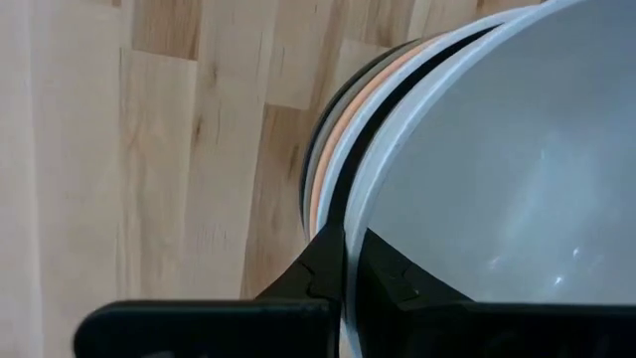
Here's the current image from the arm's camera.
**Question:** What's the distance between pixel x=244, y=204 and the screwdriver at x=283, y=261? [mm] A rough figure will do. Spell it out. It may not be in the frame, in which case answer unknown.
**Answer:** unknown

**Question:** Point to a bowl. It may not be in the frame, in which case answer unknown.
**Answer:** x=437, y=214

